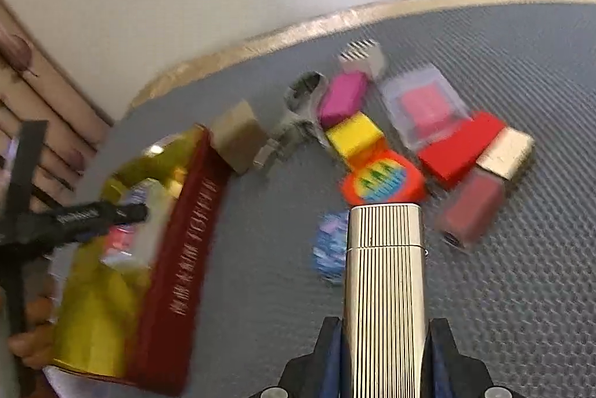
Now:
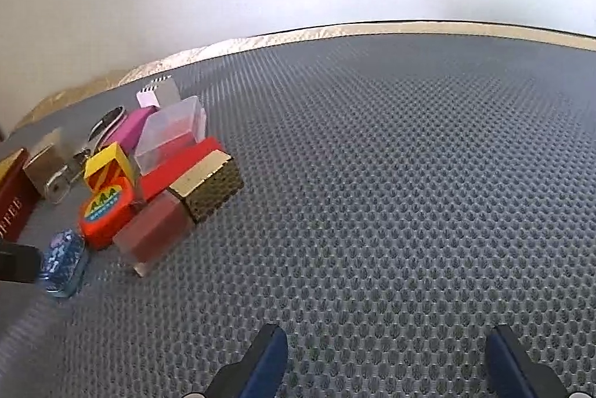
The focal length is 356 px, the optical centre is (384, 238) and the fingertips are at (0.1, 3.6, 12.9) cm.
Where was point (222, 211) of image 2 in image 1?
[525, 186]
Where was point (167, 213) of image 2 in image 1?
[491, 191]
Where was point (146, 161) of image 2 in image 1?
[404, 135]
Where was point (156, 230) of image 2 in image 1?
[485, 208]
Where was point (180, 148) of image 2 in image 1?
[443, 122]
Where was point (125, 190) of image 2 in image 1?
[407, 166]
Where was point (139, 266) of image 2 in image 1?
[465, 246]
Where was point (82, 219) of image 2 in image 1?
[354, 198]
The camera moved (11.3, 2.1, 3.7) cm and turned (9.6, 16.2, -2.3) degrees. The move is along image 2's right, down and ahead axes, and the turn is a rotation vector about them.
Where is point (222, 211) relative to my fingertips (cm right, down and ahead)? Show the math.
In image 1: (525, 186)
Lens distortion: too large to triangulate
Depth by eye ≈ 18.1 cm
Right of the camera ≈ -8.9 cm
Down from the camera ≈ -1.5 cm
From the fingertips = (right, down, depth) - fingertips = (-8.9, -1.5, 18.1) - (0.1, 3.6, 12.9) = (-9.0, -5.1, 5.2) cm
Between the fingers? no
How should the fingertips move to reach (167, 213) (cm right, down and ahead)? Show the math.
In image 1: (491, 191)
Lens distortion: too large to triangulate
Depth by eye ≈ 15.5 cm
Right of the camera ≈ -10.9 cm
Down from the camera ≈ -1.2 cm
From the fingertips = (right, down, depth) - fingertips = (-10.9, -1.2, 15.5) - (0.1, 3.6, 12.9) = (-11.0, -4.8, 2.6) cm
Between the fingers? no
